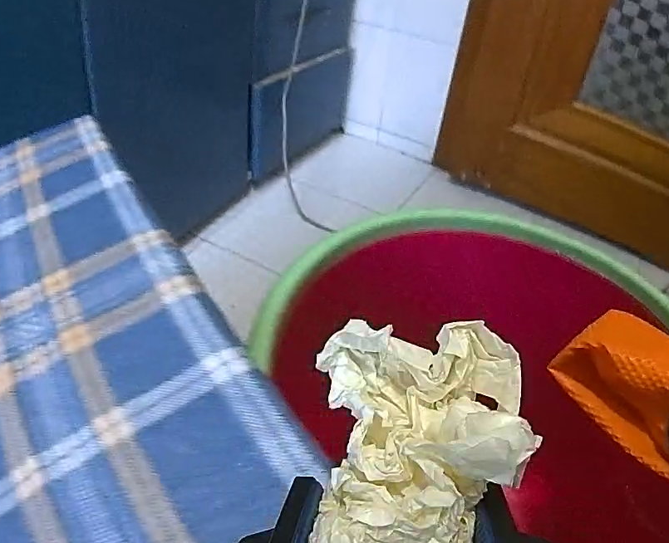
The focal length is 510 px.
<question>which one closer to camera, the surface at (240, 348) or the surface at (116, 26)? Answer in a sentence.</question>
<answer>The surface at (240, 348) is nearer.</answer>
<question>Between the surface at (116, 26) and the surface at (533, 15), what's the distance, in metres? A rough figure will do. Tell me briefly.</question>
<answer>About 0.80 m apart.</answer>
<question>How far does the surface at (81, 70) lie from the point of view of this shot, in metres? A rough figure will do. Answer in a sentence.</question>
<answer>The surface at (81, 70) sits about 0.63 m away.</answer>
<question>What's the depth of the surface at (31, 530) in this frame, in metres? A rough figure will do. Tell me briefly.</question>
<answer>0.13 m from the camera.</answer>
<question>Find the depth of the surface at (598, 176). Answer in metres. A rough figure will do. Answer in a sentence.</question>
<answer>It's about 1.07 m away.</answer>
<question>what is distance of the surface at (533, 15) to the camera
Answer in metres. A rough figure will do. Answer in a sentence.</question>
<answer>The camera is 0.94 m from the surface at (533, 15).</answer>
<question>Depth estimate for the surface at (239, 232), please. Answer in metres. A rough figure will do. Tell me briefly.</question>
<answer>Approximately 1.10 m.</answer>
